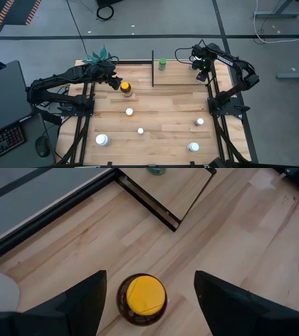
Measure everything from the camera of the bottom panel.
Operator: Please report the left/right offset of the amber yellow-capped bottle at x=141, y=300 from the gripper. Give it in m. Answer in JSON. Positive means left.
Robot: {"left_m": 0.005}
Operator: Determine the vertical component, in the gripper camera image, of the amber yellow-capped bottle at x=141, y=300's offset from the gripper's pointing line. Give it in m. Answer in JSON. Use signs: + is up.
Robot: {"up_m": -0.073}
Operator: What's the approach-axis offset to the amber yellow-capped bottle at x=141, y=300 from the fingertips (m)? Answer in JSON.
Robot: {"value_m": 0.080}
